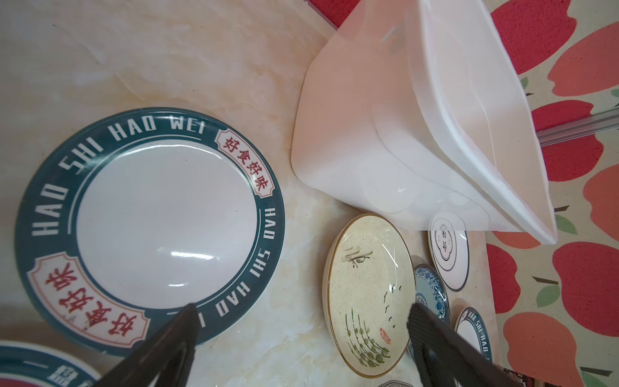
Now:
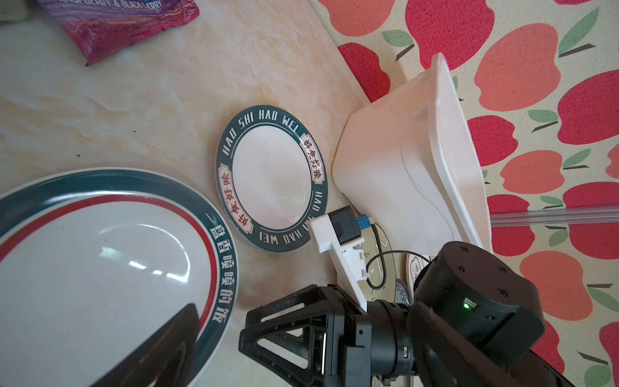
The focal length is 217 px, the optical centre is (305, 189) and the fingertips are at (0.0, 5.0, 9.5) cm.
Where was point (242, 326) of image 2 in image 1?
out of view
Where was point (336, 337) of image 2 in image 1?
out of view
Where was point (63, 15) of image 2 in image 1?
out of view
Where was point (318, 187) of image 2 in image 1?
[267, 202]
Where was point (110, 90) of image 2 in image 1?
out of view
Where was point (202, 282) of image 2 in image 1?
out of view
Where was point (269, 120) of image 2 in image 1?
[142, 134]
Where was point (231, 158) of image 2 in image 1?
[70, 233]
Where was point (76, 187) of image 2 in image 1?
out of view
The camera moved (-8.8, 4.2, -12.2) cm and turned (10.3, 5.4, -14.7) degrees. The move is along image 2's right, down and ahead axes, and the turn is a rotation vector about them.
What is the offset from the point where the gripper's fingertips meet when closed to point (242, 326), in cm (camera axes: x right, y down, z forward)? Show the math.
In image 1: out of view, so can't triangulate
Depth: about 23.8 cm
Right of the camera: about -6.9 cm
Down from the camera: about 14.0 cm
Offset = (right, down, depth) - fingertips = (-6.9, 14.0, 23.8) - (0.0, 5.0, 9.5) = (-6.9, 9.0, 14.3) cm
If I closed now, would that point be between the fingertips? no
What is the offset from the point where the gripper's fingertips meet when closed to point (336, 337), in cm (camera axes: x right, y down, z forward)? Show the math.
In image 1: out of view, so can't triangulate
Depth: about 15.8 cm
Right of the camera: about 2.2 cm
Down from the camera: about 10.1 cm
Offset = (right, down, depth) - fingertips = (2.2, 10.1, 15.8) - (0.0, 5.0, 9.5) = (2.2, 5.1, 6.3) cm
If I closed now, would that point be between the fingertips? no
